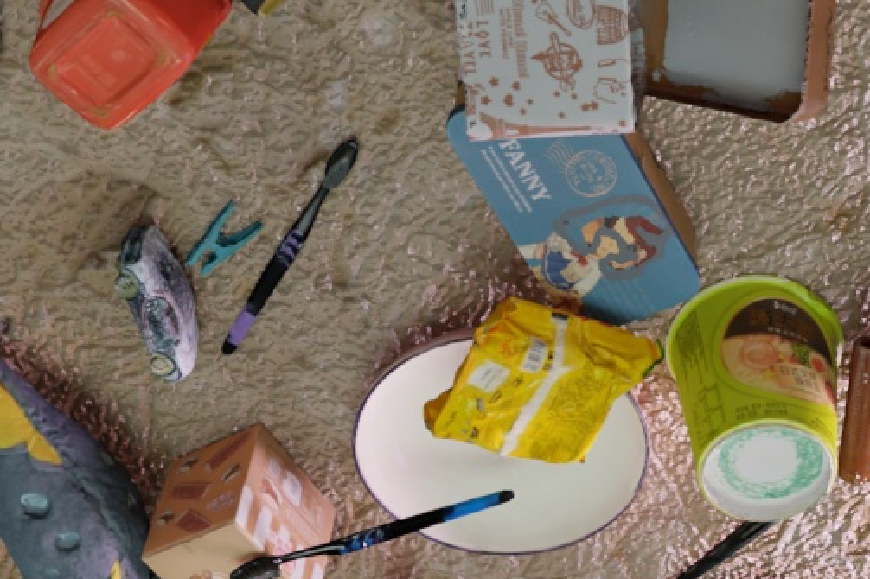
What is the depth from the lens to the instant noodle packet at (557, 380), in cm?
93.1
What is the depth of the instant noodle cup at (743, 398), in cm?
95.3
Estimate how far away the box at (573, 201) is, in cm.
89.1
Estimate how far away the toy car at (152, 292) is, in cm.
96.5
